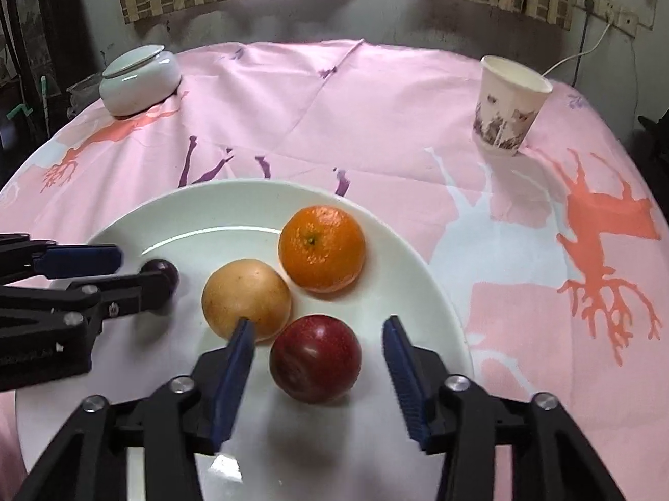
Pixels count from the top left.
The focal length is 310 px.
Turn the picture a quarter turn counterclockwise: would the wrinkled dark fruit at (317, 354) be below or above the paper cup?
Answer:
below
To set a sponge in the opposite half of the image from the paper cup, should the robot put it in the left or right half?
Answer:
left
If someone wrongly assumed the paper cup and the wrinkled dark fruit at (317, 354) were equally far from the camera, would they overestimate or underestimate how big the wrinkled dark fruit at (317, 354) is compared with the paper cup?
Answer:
overestimate
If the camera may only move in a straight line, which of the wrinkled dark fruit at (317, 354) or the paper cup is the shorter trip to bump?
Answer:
the wrinkled dark fruit
